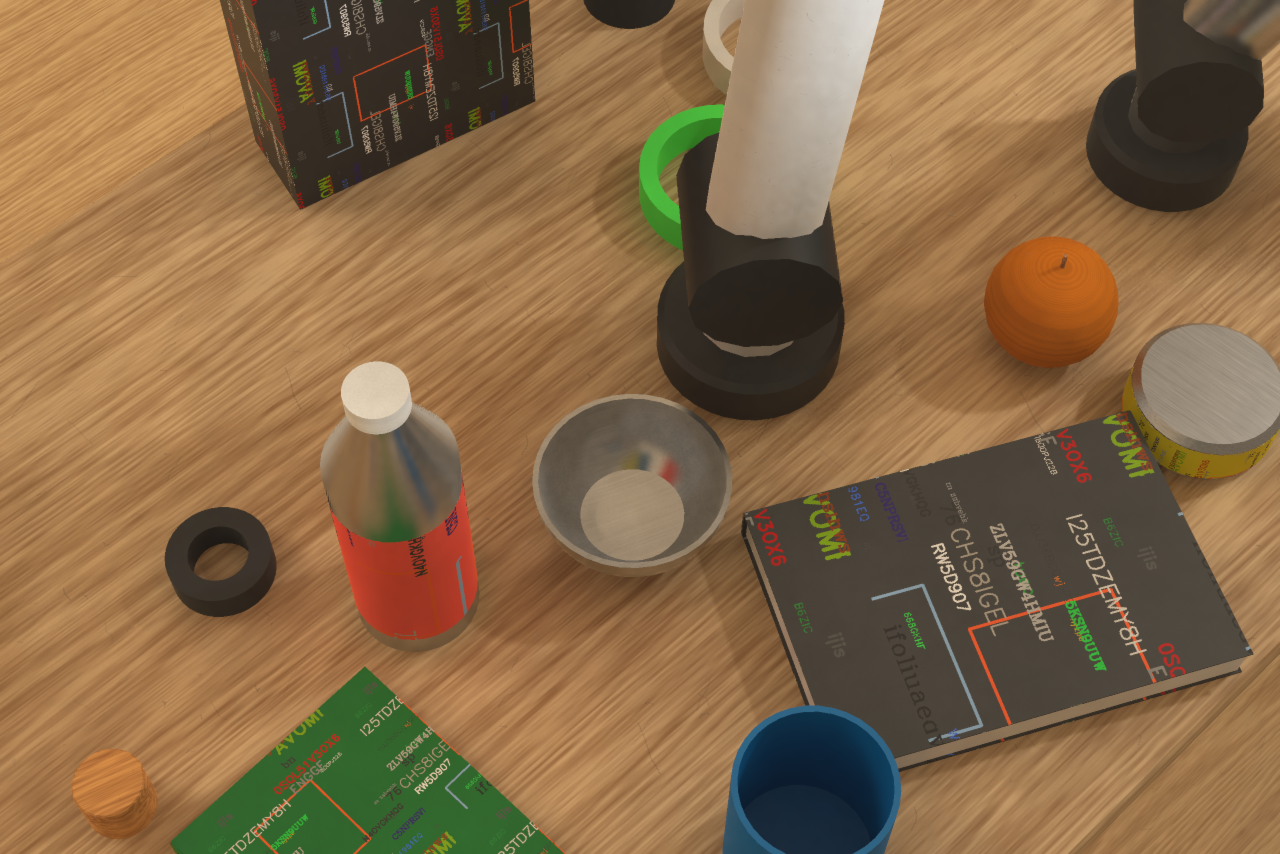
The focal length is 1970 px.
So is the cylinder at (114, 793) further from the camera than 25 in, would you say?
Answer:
Yes.
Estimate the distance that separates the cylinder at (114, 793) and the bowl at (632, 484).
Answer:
12.3 in.
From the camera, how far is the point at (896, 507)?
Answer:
41.2 in.
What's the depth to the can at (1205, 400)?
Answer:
42.0 in.
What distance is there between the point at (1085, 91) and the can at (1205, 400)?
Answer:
9.9 in.
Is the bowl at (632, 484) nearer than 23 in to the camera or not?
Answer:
No.
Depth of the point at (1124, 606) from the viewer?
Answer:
40.0 in.
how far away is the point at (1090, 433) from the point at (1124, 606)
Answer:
4.1 in.
